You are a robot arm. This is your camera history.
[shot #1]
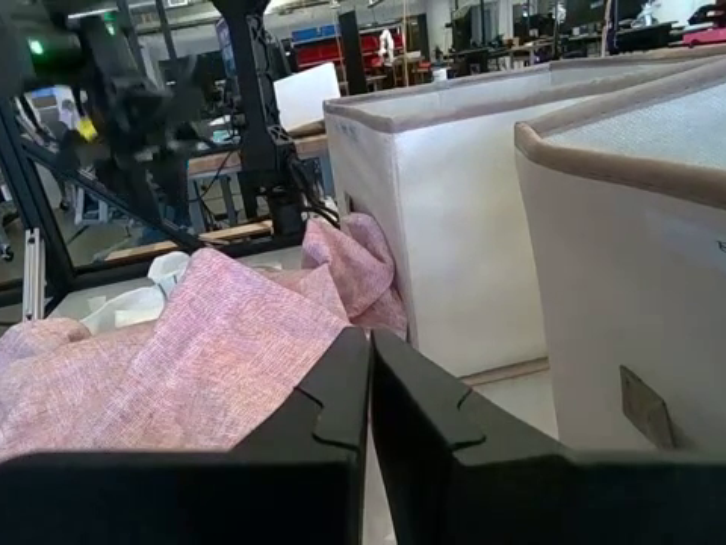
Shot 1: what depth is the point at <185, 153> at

20.4 inches.

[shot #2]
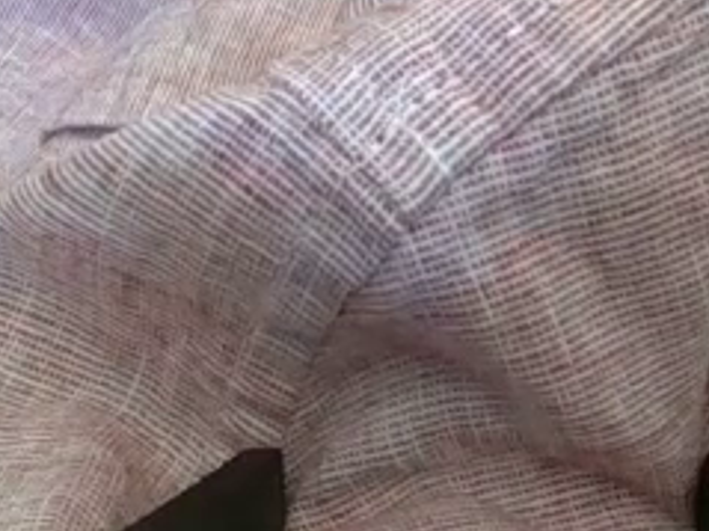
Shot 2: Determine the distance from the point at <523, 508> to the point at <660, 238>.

1.2 inches.

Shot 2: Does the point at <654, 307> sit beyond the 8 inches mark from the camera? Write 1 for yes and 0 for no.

0

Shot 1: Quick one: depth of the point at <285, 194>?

29.2 inches.

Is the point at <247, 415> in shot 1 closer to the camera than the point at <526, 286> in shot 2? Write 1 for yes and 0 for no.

0

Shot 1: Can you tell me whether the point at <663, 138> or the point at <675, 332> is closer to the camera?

The point at <675, 332>.

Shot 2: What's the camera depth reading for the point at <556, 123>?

3.4 inches.

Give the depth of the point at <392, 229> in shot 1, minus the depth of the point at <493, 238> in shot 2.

10.8 inches.

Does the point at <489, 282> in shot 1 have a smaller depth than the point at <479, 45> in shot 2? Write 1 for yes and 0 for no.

0

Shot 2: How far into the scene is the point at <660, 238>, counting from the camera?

3.7 inches.

